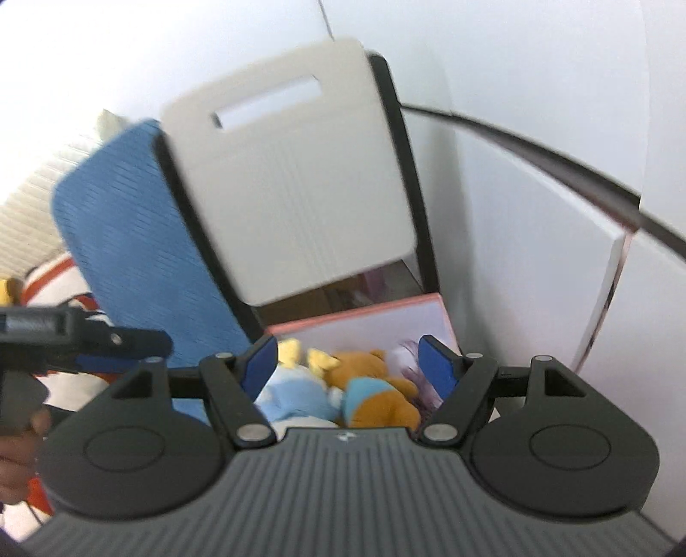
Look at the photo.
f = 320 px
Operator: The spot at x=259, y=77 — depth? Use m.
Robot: Approximately 0.317 m.
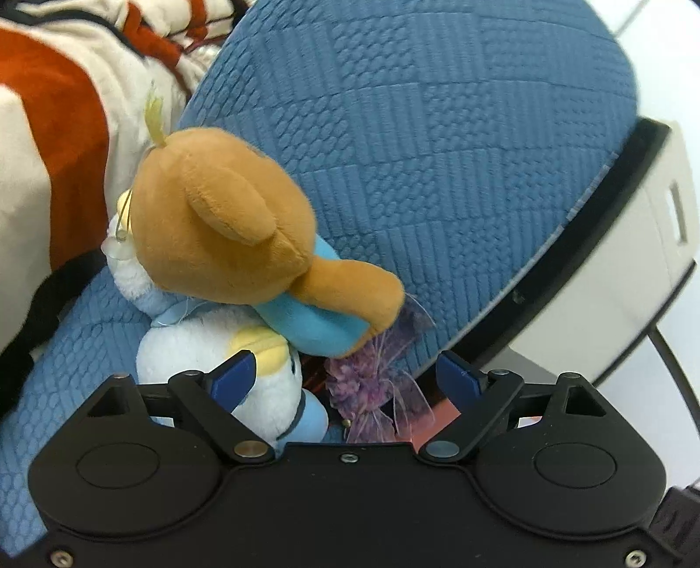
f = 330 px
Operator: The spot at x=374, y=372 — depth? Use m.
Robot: Approximately 0.327 m.
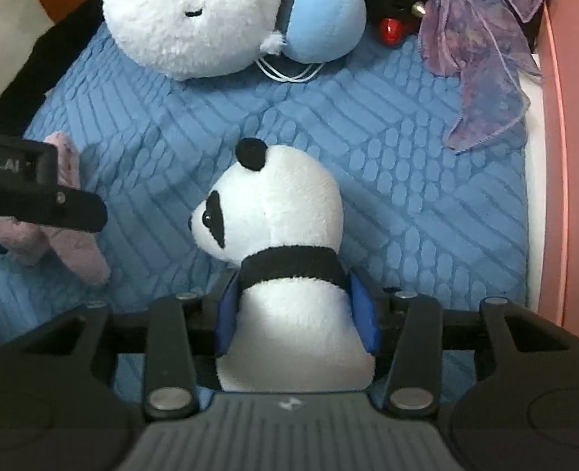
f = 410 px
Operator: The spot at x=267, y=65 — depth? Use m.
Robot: Approximately 0.253 m.
